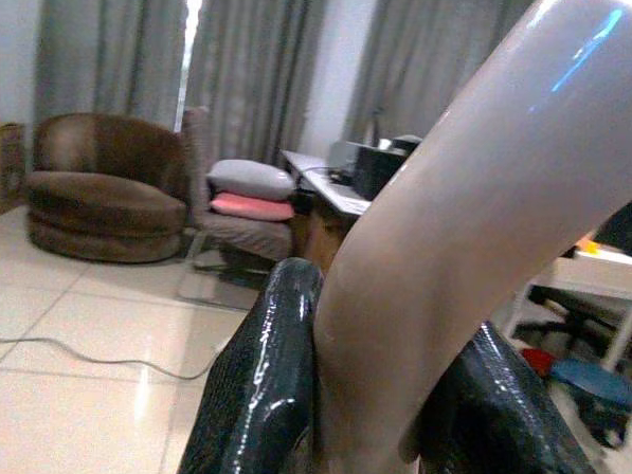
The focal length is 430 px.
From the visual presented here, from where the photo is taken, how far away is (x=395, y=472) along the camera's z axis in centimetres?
7.1

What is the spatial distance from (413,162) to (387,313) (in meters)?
0.022

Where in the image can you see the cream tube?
(458, 229)

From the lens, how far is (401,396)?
6.3 centimetres

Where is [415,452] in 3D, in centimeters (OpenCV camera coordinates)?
(1.6, 3.5, 6.9)

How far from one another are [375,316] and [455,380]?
0.014 meters

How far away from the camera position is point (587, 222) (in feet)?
0.223

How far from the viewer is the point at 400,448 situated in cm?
6.8

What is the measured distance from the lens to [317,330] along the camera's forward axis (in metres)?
0.066

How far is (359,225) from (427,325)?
0.017 metres

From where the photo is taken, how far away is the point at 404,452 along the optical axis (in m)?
0.069

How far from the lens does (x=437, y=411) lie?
6.2 cm

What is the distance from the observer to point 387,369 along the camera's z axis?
0.061 metres

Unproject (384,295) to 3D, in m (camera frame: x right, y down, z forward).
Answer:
(0.009, 0.008, 0.058)
